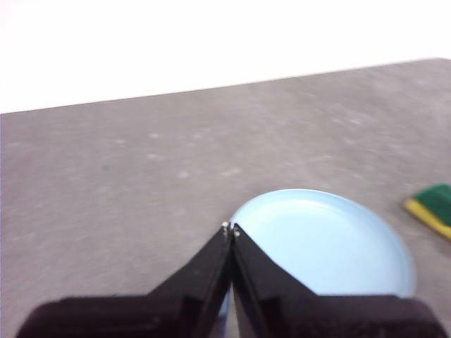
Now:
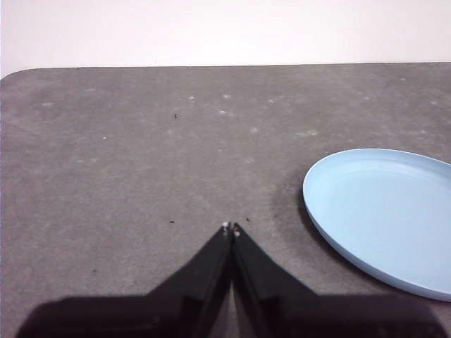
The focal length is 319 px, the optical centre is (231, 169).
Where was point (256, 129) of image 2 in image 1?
[185, 174]
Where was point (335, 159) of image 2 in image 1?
[253, 205]
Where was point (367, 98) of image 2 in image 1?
[282, 123]
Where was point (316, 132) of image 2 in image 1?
[239, 170]
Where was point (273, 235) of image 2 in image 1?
hidden
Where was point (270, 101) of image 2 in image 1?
[196, 136]
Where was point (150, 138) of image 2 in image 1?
[82, 199]
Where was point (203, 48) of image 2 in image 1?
[125, 80]
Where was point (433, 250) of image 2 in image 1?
[330, 283]
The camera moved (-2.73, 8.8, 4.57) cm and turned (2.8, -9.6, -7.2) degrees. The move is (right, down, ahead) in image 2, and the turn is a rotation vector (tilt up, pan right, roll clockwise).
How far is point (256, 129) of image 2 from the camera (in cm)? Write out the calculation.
Match in image 1: (185, 174)
Lens distortion: small
Without the rotation = (185, 174) rotated by (-2.8, 9.6, 7.2) degrees = (237, 187)
Disparity in y = 187 - 129 = 58 px
Pixels from centre = 187 - 169 = 18 px
Depth = (focal length · move down - pixels from centre · move ahead) / disparity = (319 · 8.8 - 18 · 4.57) / 58 = (2807.2 - 82.26) / 58 = 2724.94 / 58 = 47.0 cm
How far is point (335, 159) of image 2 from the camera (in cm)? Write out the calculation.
Match in image 1: (253, 205)
Lens distortion: small
Without the rotation = (253, 205) rotated by (-2.8, 9.6, 7.2) degrees = (302, 228)
Disparity in y = 228 - 159 = 69 px
Pixels from centre = 228 - 169 = 59 px
Depth = (focal length · move down - pixels from centre · move ahead) / disparity = (319 · 8.8 - 59 · 4.57) / 69 = (2807.2 - 269.63) / 69 = 2537.57 / 69 = 36.8 cm
